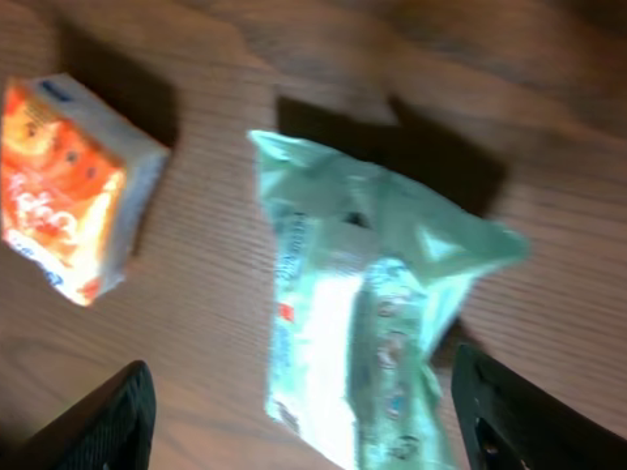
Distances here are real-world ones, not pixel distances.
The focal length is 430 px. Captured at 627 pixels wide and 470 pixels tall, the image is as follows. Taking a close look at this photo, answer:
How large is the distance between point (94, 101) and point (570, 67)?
0.473 feet

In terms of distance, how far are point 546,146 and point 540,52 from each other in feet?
0.081

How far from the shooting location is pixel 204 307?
7.55 inches

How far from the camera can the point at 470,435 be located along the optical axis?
8.6 cm

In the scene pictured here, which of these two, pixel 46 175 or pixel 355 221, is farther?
pixel 46 175

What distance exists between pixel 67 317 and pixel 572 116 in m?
0.251

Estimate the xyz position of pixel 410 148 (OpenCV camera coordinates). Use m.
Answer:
(0.029, -0.026, 0.129)

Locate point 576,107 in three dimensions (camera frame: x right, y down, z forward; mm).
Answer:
(68, -33, 112)

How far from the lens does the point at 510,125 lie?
0.388 feet

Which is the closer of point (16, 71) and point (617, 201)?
point (617, 201)

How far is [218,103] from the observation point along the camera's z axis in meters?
0.140

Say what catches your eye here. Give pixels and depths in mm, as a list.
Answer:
- wooden table (209,328): 198 mm
- crumpled pale green packet (379,328): 115 mm
- orange box (60,184): 133 mm

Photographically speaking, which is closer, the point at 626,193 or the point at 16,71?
the point at 626,193

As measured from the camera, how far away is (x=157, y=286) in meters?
0.195

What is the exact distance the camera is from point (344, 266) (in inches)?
4.23

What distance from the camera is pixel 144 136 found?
145 millimetres

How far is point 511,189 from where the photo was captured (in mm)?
127

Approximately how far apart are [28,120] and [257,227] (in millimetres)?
84
